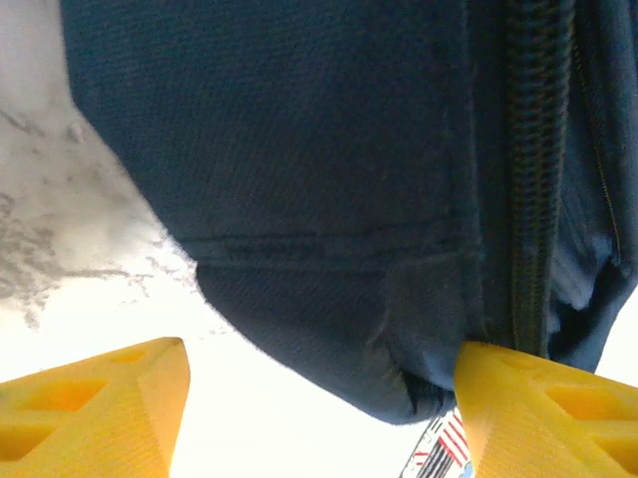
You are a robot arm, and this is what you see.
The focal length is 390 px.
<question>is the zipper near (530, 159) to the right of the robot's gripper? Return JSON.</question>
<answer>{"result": true}</answer>
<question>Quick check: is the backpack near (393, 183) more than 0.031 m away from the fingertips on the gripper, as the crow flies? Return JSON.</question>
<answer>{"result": true}</answer>
